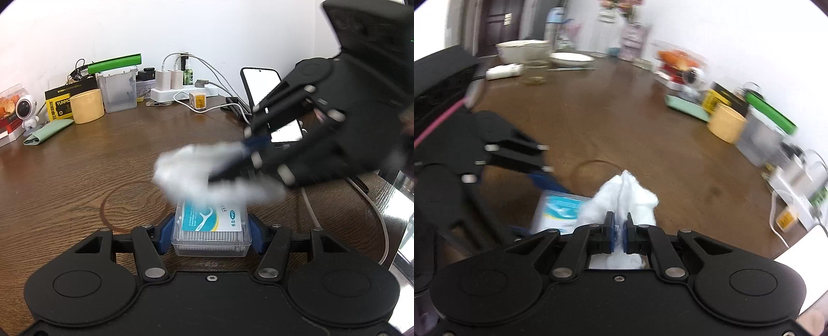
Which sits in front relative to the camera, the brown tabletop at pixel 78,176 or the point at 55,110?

the brown tabletop at pixel 78,176

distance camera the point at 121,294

Looks like 4.6 centimetres.

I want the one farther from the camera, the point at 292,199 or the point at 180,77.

The point at 180,77.

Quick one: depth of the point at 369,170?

It's 7.3 centimetres away.

